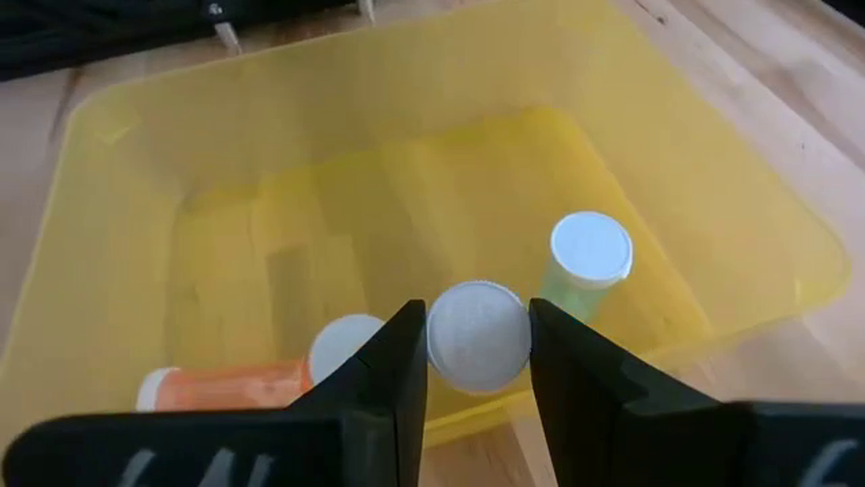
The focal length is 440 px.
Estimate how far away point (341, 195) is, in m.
0.243
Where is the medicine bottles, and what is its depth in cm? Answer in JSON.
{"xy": [476, 336], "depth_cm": 10.1}
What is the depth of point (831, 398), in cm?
17.2
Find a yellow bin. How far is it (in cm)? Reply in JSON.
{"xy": [123, 163], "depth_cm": 20.8}
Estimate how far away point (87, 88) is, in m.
0.313
